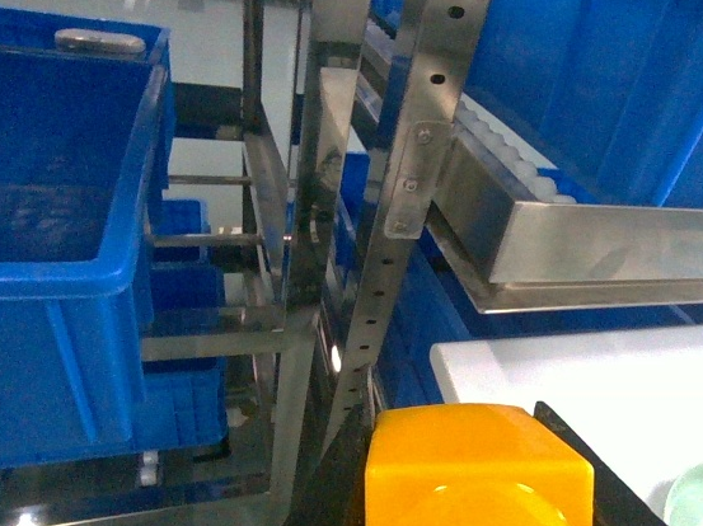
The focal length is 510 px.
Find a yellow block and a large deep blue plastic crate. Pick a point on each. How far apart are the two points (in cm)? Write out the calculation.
Yellow block: pixel (478, 498), depth ~ 6.9 cm
Large deep blue plastic crate: pixel (89, 390), depth ~ 35.4 cm
Gap in the image plane ~ 23.0 cm
Depth gap = 35.4 - 6.9 = 28.5 cm
Distance = sqrt(gap in the image plane**2 + depth gap**2) = sqrt(23.0**2 + 28.5**2) = 36.6 cm
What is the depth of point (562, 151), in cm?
46.7
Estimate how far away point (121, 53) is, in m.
0.85
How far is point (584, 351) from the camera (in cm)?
53.6
